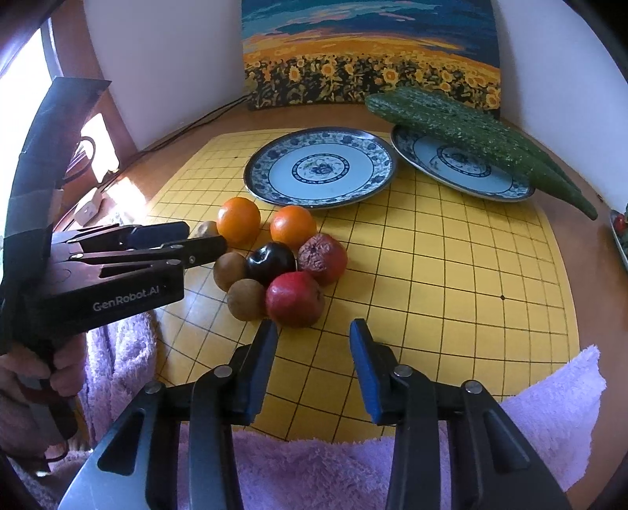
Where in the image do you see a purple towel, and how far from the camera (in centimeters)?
[314, 462], 7.6 centimeters

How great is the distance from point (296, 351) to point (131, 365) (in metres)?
0.11

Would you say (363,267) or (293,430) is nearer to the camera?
(293,430)

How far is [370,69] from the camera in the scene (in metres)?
0.30

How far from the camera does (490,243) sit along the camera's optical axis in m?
0.15

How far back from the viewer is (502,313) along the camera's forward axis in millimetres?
120

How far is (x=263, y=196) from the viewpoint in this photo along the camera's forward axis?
19.1 cm

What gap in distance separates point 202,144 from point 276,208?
0.806ft

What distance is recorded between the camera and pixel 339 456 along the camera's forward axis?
8.0 centimetres

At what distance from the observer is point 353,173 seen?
0.21 m

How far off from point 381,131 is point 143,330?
0.34 m

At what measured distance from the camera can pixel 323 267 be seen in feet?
0.43

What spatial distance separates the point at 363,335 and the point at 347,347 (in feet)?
0.11

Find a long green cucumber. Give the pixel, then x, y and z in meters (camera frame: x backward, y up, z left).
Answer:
(471,133), at (-0.172, 0.126, -0.152)

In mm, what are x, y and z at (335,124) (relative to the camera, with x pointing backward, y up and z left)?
(-300, 197, -29)

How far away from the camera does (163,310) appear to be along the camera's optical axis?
153mm

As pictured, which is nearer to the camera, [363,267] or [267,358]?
[267,358]

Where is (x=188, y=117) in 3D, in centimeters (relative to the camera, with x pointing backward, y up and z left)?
(-42.6, 33.6, 29.2)

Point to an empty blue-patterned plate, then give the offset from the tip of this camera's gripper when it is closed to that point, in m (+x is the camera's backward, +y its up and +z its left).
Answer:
(320,168), offset (-0.090, 0.128, -0.004)

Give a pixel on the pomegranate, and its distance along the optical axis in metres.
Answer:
(294, 299), 0.115 metres

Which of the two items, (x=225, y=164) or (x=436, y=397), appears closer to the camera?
(x=436, y=397)
